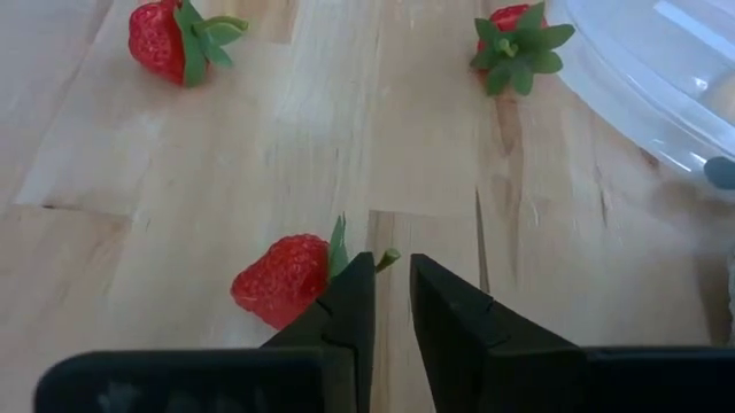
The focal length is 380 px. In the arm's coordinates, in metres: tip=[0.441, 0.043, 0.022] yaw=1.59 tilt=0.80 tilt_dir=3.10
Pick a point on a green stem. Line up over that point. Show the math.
Green stem: at (388, 258)
Spot straight below the gripper: (391, 290)
Gap right in the picture ~ -0.001 m
Gap up in the picture ~ 0.011 m
Picture right, in the arm's axes = (cos(yaw), sin(yaw)) = (cos(1.59), sin(1.59)) = (-0.019, 1.000)
Picture up, in the arm's axes = (-sin(yaw), cos(yaw)) = (-1.000, -0.019)
Move = gap right * picture right + gap up * picture up = -0.001 * (-0.019, 1.000) + 0.011 * (-1.000, -0.019) = (-0.011, -0.001) m
New position = tip + move = (0.441, 0.043) + (-0.011, -0.001) = (0.430, 0.042) m
Length of the move = sqrt((-0.011)**2 + (-0.001)**2) = 0.011 m
Lined up to begin with (within 0.02 m)? 0.011 < 0.02, so yes
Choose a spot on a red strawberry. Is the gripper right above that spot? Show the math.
Red strawberry: at (276, 281)
Spot straight below the gripper: (391, 290)
Gap right in the picture ~ -0.038 m
Gap up in the picture ~ -0.002 m
Picture right, in the arm's axes = (cos(yaw), sin(yaw)) = (cos(1.59), sin(1.59)) = (-0.019, 1.000)
Picture up, in the arm's axes = (-sin(yaw), cos(yaw)) = (-1.000, -0.019)
Move = gap right * picture right + gap up * picture up = -0.038 * (-0.019, 1.000) + (-0.002) * (-1.000, -0.019) = (0.003, -0.038) m
New position = tip + move = (0.441, 0.043) + (0.003, -0.038) = (0.444, 0.005) m
Length of the move = sqrt(0.003**2 + (-0.038)**2) = 0.038 m
Lined up (within 0.02 m)? 0.038 >= 0.02, so no
